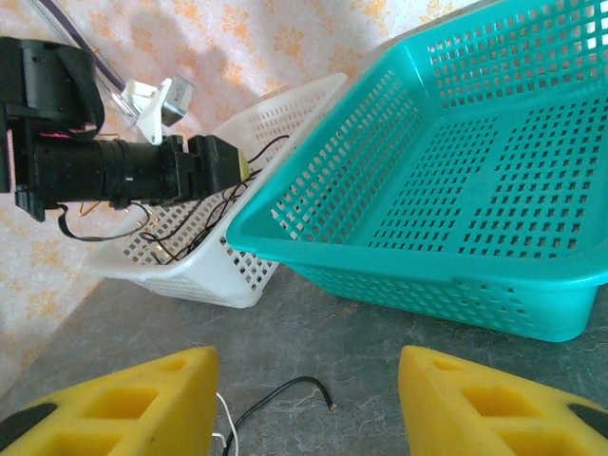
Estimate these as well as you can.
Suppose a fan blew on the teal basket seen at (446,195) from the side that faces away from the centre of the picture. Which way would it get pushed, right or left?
left
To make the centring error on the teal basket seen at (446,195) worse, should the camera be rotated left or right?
left
